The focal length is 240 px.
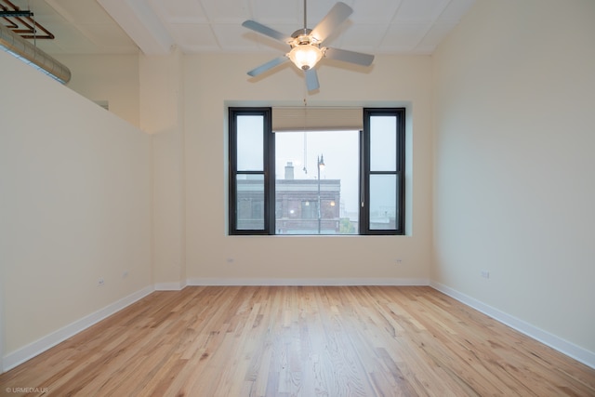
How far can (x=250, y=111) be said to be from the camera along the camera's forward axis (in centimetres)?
411

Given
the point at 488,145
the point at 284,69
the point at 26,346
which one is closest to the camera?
the point at 26,346

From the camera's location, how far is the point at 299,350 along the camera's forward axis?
206 cm

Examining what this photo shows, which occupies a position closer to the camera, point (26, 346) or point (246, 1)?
point (26, 346)

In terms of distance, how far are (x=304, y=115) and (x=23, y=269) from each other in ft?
12.0

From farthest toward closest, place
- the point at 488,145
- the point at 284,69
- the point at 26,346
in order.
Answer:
the point at 284,69 → the point at 488,145 → the point at 26,346

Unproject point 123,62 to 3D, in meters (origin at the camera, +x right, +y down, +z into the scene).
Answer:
(-2.84, -2.21, 3.91)

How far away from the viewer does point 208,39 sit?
11.4 feet

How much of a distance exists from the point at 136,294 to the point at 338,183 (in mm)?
3399

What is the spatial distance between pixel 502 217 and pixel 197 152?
13.5 ft

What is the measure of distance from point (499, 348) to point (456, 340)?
32 cm

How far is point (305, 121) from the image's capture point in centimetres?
399

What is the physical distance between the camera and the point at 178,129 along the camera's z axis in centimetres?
367

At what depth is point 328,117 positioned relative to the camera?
157 inches

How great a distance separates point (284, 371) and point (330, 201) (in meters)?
2.78

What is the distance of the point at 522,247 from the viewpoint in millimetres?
2381

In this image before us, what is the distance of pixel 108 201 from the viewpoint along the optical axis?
2814mm

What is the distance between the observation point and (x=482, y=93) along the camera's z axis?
113 inches

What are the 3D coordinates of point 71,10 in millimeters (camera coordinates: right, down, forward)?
(-2827, -2345, 3000)

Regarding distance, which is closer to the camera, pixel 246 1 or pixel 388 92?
pixel 246 1

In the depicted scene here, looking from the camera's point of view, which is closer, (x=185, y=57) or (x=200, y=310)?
(x=200, y=310)

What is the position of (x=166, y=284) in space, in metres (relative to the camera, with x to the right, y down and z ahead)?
(-1.95, 1.27, 3.58)

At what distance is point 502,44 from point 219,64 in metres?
3.68
